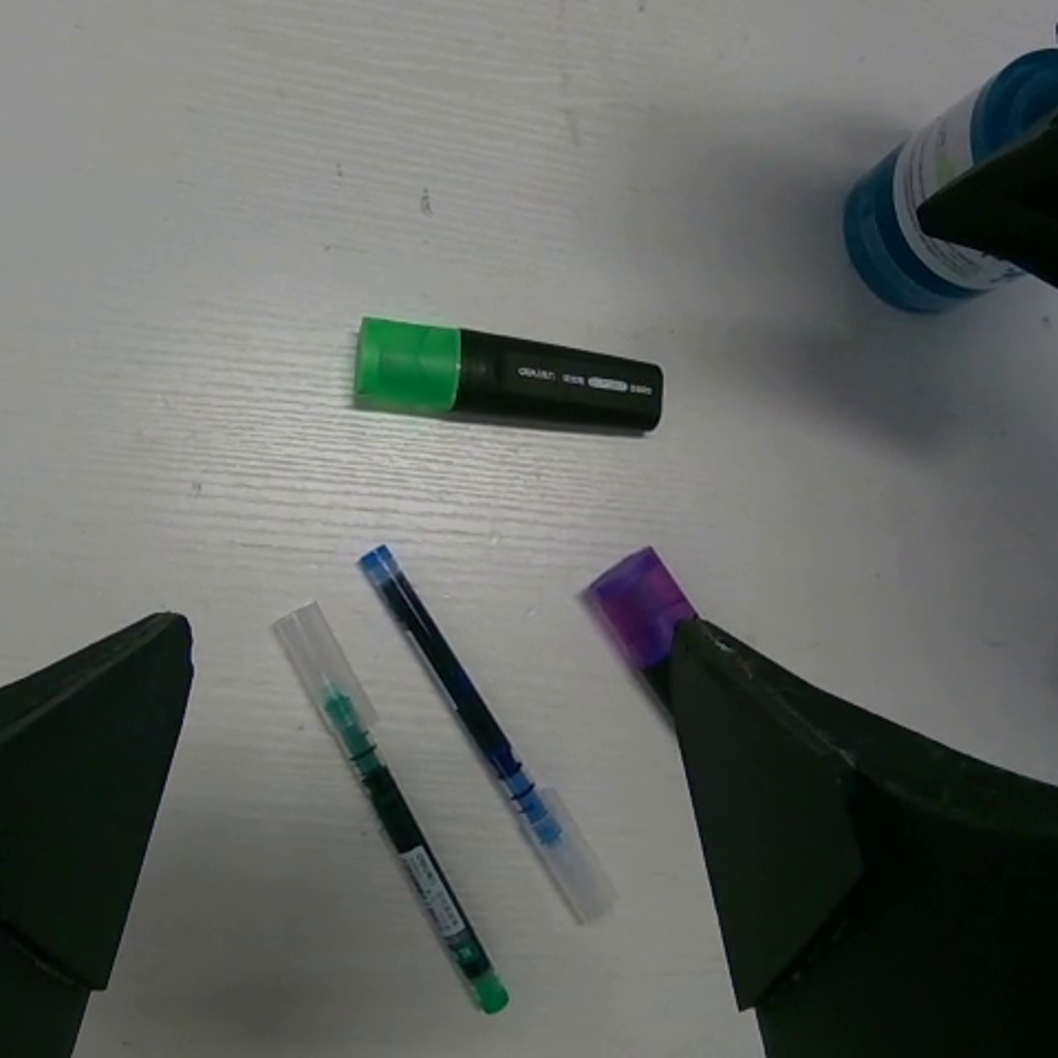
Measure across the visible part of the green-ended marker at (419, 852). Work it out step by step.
Actual size: about 14.0 cm
Opposite edges: (294, 614), (501, 1008)
Size in pixels = sqrt((501 - 294)^2 + (1008 - 614)^2) = 445 px
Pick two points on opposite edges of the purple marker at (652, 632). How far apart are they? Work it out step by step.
Actual size: about 2.7 cm
Opposite edges: (624, 652), (692, 606)
Size in pixels = sqrt((692 - 624)^2 + (652 - 606)^2) = 82 px
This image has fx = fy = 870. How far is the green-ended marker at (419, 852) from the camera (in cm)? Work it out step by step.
Distance from the camera = focal length * actual size / size in pixels = 870 * 14.0 / 445 = 27.4 cm
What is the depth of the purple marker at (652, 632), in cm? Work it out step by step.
Distance from the camera = focal length * actual size / size in pixels = 870 * 2.7 / 82 = 28.6 cm
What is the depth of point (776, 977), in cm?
10.0
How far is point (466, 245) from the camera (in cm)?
30.1
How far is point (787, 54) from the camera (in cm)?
33.4
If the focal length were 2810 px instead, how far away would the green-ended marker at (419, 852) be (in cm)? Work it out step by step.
Distance from the camera = focal length * actual size / size in pixels = 2810 * 14.0 / 445 = 88.4 cm
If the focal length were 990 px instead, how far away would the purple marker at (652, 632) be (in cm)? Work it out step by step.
Distance from the camera = focal length * actual size / size in pixels = 990 * 2.7 / 82 = 32.6 cm
